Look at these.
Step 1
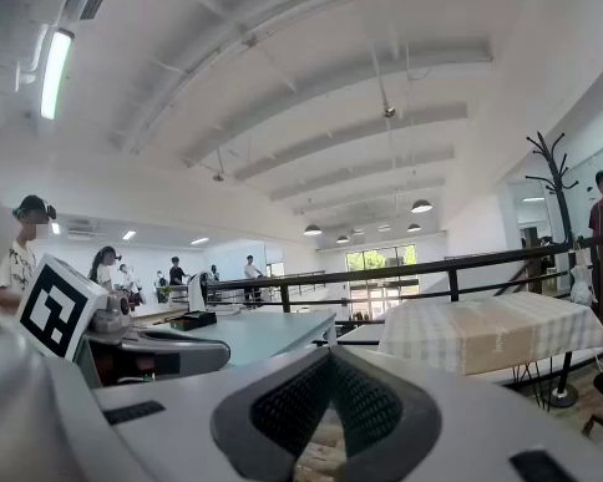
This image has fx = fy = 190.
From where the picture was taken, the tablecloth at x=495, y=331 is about forty-three centimetres away.
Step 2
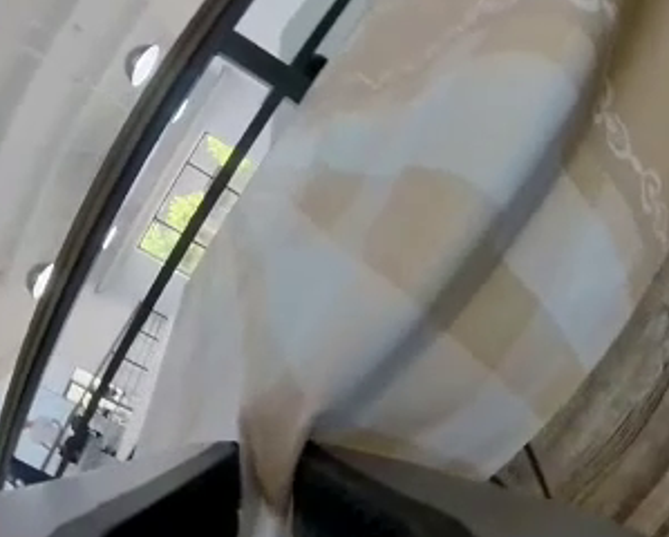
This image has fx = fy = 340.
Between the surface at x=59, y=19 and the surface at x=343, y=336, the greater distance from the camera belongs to the surface at x=59, y=19.
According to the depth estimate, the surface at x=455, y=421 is eleven centimetres from the camera.
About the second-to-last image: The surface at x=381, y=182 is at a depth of five hundred eleven centimetres.
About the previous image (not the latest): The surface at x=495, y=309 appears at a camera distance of sixty-one centimetres.
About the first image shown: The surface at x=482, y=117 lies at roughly two hundred ten centimetres from the camera.
